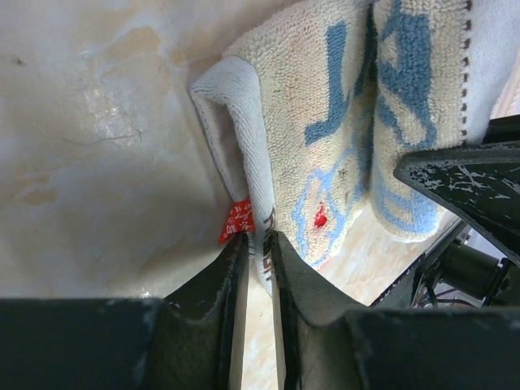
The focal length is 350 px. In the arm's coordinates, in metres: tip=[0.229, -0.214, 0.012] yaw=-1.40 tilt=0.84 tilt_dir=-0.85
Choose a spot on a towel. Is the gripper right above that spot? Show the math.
Towel: pixel (284, 95)
Where the gripper would land: (258, 240)
Error right in the image ≈ 0.001 m
Error up in the image ≈ 0.062 m
Image right, in the arm's axes = (cos(yaw), sin(yaw)) = (cos(-1.40), sin(-1.40)) = (0.170, -0.985)
Image up, in the arm's axes = (-sin(yaw), cos(yaw)) = (0.985, 0.170)
Move = error right × image right + error up × image up = 0.001 × (0.170, -0.985) + 0.062 × (0.985, 0.170) = (0.061, 0.010) m
New position = tip + move = (0.229, -0.214) + (0.061, 0.010) = (0.290, -0.204) m
Length of the move = √(0.061² + 0.010²) = 0.062 m
Lined up (within 0.02 m)? 0.062 ≥ 0.02, so no
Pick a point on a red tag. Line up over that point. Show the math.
Red tag: pixel (239, 221)
Where the gripper would land: (258, 240)
Error right in the image ≈ -0.011 m
Error up in the image ≈ 0.014 m
Image right, in the arm's axes = (cos(yaw), sin(yaw)) = (cos(-1.40), sin(-1.40)) = (0.170, -0.985)
Image up, in the arm's axes = (-sin(yaw), cos(yaw)) = (0.985, 0.170)
Move = error right × image right + error up × image up = -0.011 × (0.170, -0.985) + 0.014 × (0.985, 0.170) = (0.012, 0.013) m
New position = tip + move = (0.229, -0.214) + (0.012, 0.013) = (0.241, -0.201) m
Length of the move = √(0.012² + 0.013²) = 0.018 m
Already lined up (within 0.02 m)? 0.018 < 0.02, so yes
